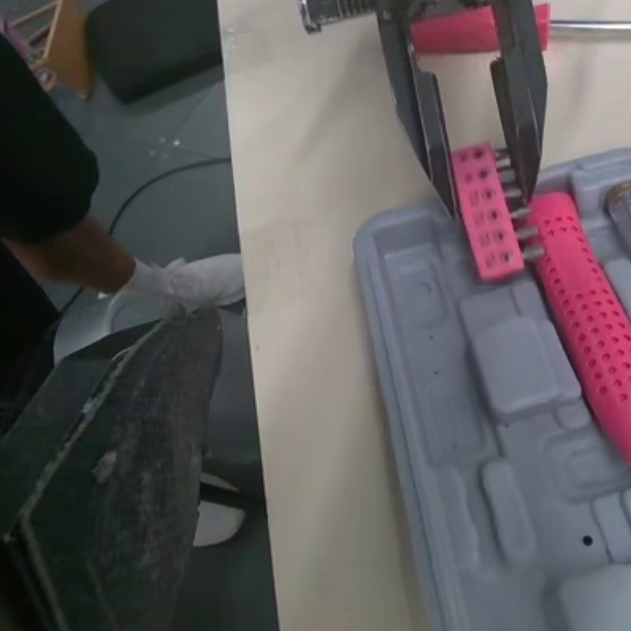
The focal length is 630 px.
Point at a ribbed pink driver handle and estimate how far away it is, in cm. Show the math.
Pixel: (619, 379)
Endpoints: (564, 343), (625, 315)
Apparent size = √((625 − 564)² + (343 − 315)²) = 67 px
Real size ≈ 2.1 cm
Distance from the camera = focal length × real size / apparent size = 630 × 2.1 / 67 = 19.7 cm
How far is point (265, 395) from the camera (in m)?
0.228
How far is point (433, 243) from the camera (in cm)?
24.2
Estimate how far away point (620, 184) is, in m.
0.241
